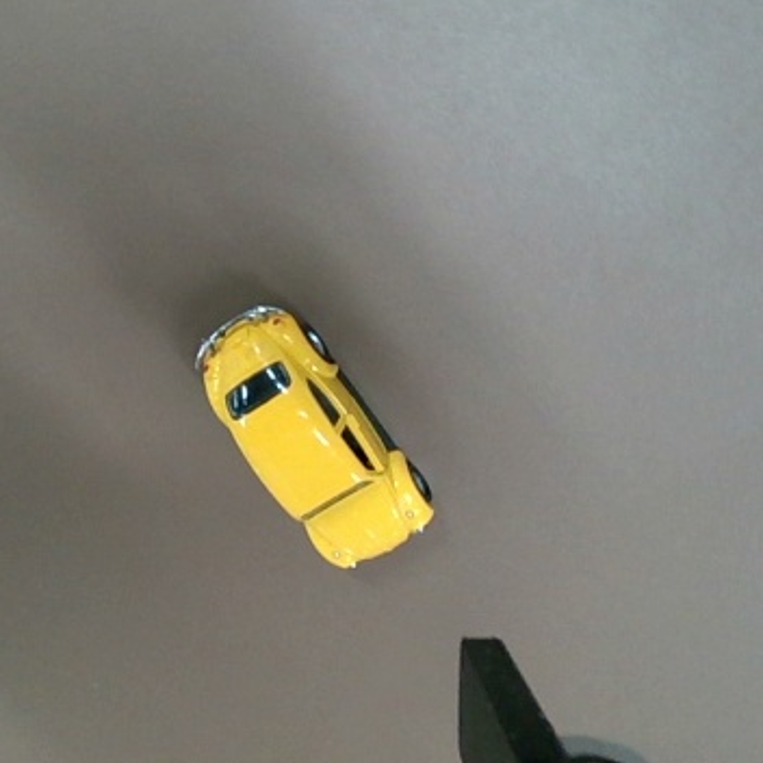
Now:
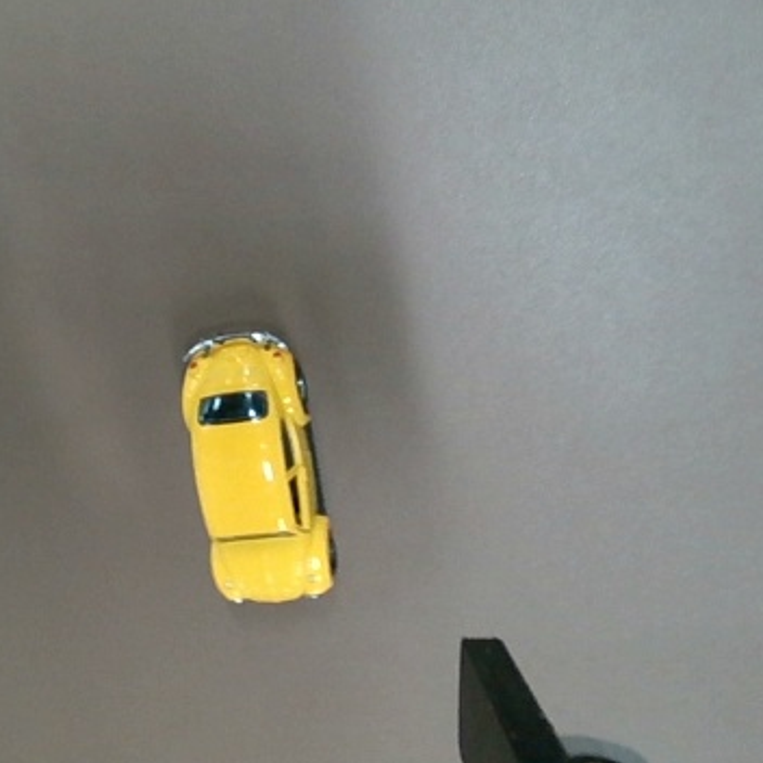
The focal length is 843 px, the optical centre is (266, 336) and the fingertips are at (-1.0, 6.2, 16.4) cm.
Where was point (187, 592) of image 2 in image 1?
[307, 575]
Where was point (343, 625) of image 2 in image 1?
[466, 544]
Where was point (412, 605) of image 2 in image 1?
[523, 497]
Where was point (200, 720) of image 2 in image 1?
[375, 688]
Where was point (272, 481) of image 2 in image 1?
[327, 442]
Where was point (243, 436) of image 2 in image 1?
[279, 412]
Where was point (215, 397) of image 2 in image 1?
[239, 387]
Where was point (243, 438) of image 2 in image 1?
[280, 414]
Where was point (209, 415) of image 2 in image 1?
[240, 406]
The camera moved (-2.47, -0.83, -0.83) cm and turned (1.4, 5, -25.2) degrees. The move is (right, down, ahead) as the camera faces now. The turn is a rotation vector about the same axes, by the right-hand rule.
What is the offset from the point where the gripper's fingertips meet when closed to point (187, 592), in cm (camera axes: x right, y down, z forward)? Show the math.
Same point in image 1: (307, 575)
Lens distortion: small
Corrected for the turn = (307, 575) rotated by (-1.4, -5, 25.2) degrees = (124, 577)
Shift in x = 124 - 187 = -63 px
Pixels from centre = 124 - 266 = -142 px
Depth = (focal length * move right - pixels from centre * move ahead) / shift = (843 * (-2.47) - (-142) * (-0.83)) / (-63) = (-2082.21 - 117.86) / (-63) = -2200.07 / (-63) = 34.9 cm
Right of the camera = (x - centre x) * depth / focal length = (187 - 266) * 34.9 / 843 = -3.3 cm
Down from the camera = (y - centre y) * depth / focal length = (592 - 336) * 34.9 / 843 = 10.6 cm
Offset = (right, down, depth) - fingertips = (-3.3, 10.6, 34.9) - (-1.0, 6.2, 16.4) = (-2.3, 4.4, 18.5) cm
Between the fingers? no
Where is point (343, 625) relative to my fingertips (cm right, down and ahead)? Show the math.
Same point in image 1: (466, 544)
Lens distortion: small
Corrected for the turn = (466, 544) rotated by (-1.4, -5, 25.2) degrees = (282, 612)
Shift in x = 282 - 343 = -61 px
Pixels from centre = 282 - 266 = 16 px
Depth = (focal length * move right - pixels from centre * move ahead) / shift = (843 * (-2.47) - 16 * (-0.83)) / (-61) = (-2082.21 - (-13.28)) / (-61) = -2068.93 / (-61) = 33.9 cm
Right of the camera = (x - centre x) * depth / focal length = (343 - 266) * 33.9 / 843 = 3.1 cm
Down from the camera = (y - centre y) * depth / focal length = (625 - 336) * 33.9 / 843 = 11.6 cm
Offset = (right, down, depth) - fingertips = (3.1, 11.6, 33.9) - (-1.0, 6.2, 16.4) = (4.1, 5.4, 17.5) cm
Between the fingers? no
